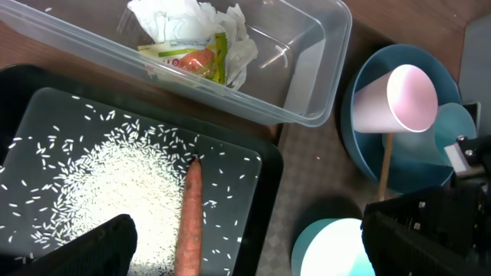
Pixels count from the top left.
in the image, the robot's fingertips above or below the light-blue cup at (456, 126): below
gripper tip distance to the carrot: 17.9 cm
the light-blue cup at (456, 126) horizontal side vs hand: right
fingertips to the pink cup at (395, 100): 25.3 cm
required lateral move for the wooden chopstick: right
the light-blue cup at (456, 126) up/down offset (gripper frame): down 5.1 cm
